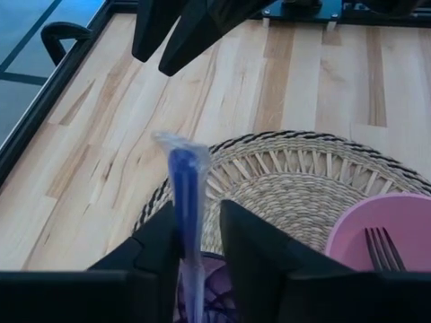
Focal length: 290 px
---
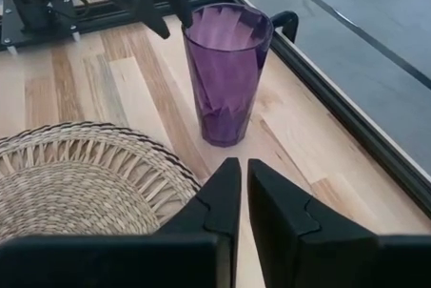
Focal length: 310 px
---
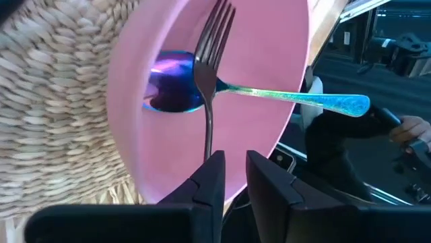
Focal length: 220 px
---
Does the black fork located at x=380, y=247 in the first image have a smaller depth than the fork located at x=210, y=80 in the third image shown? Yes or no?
No
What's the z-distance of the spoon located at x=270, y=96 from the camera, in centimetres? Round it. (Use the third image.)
17
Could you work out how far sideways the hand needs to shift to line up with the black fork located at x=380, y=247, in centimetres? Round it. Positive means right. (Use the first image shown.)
+19
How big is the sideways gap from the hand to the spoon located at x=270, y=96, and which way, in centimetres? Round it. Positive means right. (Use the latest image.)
+3
